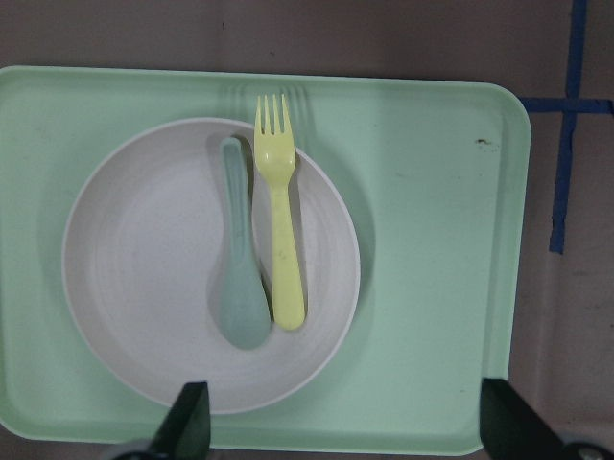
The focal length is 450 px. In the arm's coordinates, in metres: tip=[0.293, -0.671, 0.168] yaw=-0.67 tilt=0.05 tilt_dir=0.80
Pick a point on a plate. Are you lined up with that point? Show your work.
Plate: pixel (146, 239)
Going straight down, the gripper lands at: (327, 300)
Offset right in the picture ~ -0.126 m
Offset up in the picture ~ 0.047 m
Picture right, in the arm's axes = (cos(yaw), sin(yaw)) = (cos(-0.67), sin(-0.67)) = (0.784, -0.621)
Picture up, in the arm's axes = (-sin(yaw), cos(yaw)) = (0.621, 0.784)
Move = offset right * picture right + offset up * picture up = -0.126 * (0.784, -0.621) + 0.047 * (0.621, 0.784) = (-0.070, 0.115) m
Goal = tip + move = (0.293, -0.671) + (-0.070, 0.115) = (0.223, -0.556) m
Length of the move = sqrt((-0.070)**2 + 0.115**2) = 0.135 m
Lined up (within 0.02 m)? 0.135 >= 0.02, so no
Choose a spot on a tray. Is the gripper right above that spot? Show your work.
Tray: pixel (425, 158)
Going straight down, the gripper lands at: (327, 300)
Offset right in the picture ~ 0.071 m
Offset up in the picture ~ 0.099 m
Picture right, in the arm's axes = (cos(yaw), sin(yaw)) = (cos(-0.67), sin(-0.67)) = (0.784, -0.621)
Picture up, in the arm's axes = (-sin(yaw), cos(yaw)) = (0.621, 0.784)
Move = offset right * picture right + offset up * picture up = 0.071 * (0.784, -0.621) + 0.099 * (0.621, 0.784) = (0.117, 0.034) m
Goal = tip + move = (0.293, -0.671) + (0.117, 0.034) = (0.410, -0.637) m
Length of the move = sqrt(0.117**2 + 0.034**2) = 0.122 m
Lined up (within 0.02 m)? 0.122 >= 0.02, so no
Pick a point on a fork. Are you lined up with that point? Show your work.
Fork: pixel (273, 144)
Going straight down, the gripper lands at: (327, 300)
Offset right in the picture ~ -0.032 m
Offset up in the picture ~ 0.106 m
Picture right, in the arm's axes = (cos(yaw), sin(yaw)) = (cos(-0.67), sin(-0.67)) = (0.784, -0.621)
Picture up, in the arm's axes = (-sin(yaw), cos(yaw)) = (0.621, 0.784)
Move = offset right * picture right + offset up * picture up = -0.032 * (0.784, -0.621) + 0.106 * (0.621, 0.784) = (0.041, 0.103) m
Goal = tip + move = (0.293, -0.671) + (0.041, 0.103) = (0.334, -0.568) m
Length of the move = sqrt(0.041**2 + 0.103**2) = 0.111 m
Lined up (within 0.02 m)? 0.111 >= 0.02, so no
